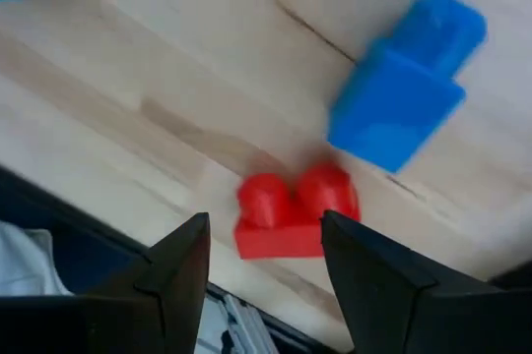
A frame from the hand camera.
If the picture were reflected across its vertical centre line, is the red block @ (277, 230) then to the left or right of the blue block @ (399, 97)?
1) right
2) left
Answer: 1
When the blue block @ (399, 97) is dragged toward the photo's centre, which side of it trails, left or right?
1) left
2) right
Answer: 2
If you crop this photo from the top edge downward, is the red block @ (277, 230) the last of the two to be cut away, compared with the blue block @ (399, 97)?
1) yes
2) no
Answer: 1
